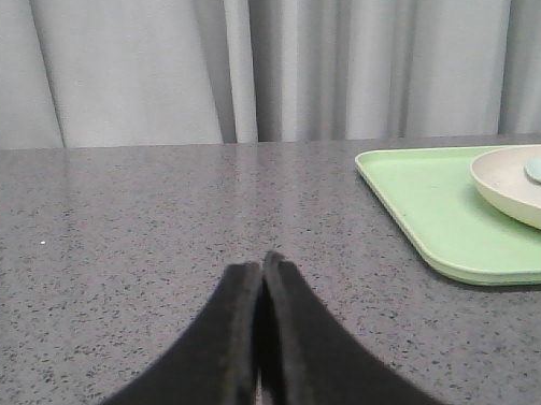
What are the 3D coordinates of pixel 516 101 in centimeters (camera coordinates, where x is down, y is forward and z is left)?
(-13.0, 68.2, -31.6)

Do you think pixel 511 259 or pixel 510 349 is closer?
pixel 510 349

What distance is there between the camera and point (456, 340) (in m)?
0.28

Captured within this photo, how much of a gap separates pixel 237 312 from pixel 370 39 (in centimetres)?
58.4

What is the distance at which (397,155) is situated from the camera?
22.07 inches

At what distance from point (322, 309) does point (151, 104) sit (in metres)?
0.58

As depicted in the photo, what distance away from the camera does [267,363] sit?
0.10m

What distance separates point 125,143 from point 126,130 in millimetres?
17

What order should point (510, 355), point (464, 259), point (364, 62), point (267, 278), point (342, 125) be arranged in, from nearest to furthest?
1. point (267, 278)
2. point (510, 355)
3. point (464, 259)
4. point (364, 62)
5. point (342, 125)

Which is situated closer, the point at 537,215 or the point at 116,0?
the point at 537,215

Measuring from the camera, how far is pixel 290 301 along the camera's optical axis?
98 millimetres

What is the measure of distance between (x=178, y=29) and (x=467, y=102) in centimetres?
36.9

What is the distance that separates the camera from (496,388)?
0.809ft

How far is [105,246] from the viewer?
38.8 centimetres

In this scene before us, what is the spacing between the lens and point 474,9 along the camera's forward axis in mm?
624

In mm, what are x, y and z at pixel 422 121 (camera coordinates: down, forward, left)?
(-104, 679, -195)

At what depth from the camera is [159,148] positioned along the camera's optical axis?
64.2cm

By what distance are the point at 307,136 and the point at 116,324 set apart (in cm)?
42.8

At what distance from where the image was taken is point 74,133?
64.6 centimetres

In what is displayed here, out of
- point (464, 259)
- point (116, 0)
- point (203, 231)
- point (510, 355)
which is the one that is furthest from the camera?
point (116, 0)

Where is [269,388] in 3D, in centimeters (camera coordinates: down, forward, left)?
(3.3, 9.6, 0.0)

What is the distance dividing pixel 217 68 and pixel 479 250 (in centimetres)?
38.9

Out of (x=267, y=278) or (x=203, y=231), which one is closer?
(x=267, y=278)
